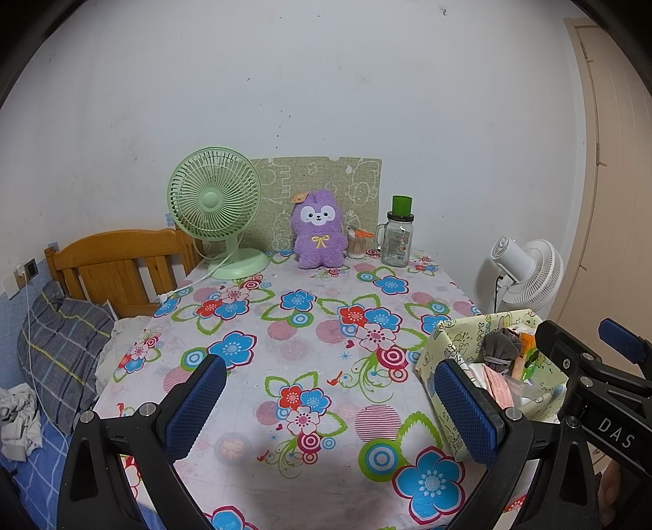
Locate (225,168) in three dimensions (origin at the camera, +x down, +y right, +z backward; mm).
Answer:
(-237, -210, -442)

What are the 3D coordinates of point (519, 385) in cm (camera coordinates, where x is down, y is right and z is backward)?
(13.4, 25.5, -24.4)

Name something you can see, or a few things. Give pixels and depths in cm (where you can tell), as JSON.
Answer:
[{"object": "purple plush rabbit", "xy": [320, 232], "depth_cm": 62.6}, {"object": "glass jar", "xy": [396, 243]}]

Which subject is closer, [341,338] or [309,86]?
[341,338]

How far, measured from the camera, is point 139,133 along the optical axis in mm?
523

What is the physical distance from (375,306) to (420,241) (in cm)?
40.4

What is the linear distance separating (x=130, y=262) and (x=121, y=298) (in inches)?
7.39

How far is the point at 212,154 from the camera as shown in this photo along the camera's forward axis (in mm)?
427

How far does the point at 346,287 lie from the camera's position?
562mm

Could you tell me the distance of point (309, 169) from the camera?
66.0cm

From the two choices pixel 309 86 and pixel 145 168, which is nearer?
pixel 309 86

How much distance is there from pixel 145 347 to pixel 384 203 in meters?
0.714

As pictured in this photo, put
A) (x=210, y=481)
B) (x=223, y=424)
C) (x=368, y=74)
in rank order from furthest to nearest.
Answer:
(x=368, y=74) → (x=223, y=424) → (x=210, y=481)

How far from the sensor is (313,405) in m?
0.296

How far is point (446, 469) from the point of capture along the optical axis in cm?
20.2

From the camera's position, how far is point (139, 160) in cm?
56.9

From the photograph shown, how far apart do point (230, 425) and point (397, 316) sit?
1.137ft

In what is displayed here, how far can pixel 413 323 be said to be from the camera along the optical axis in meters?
0.445
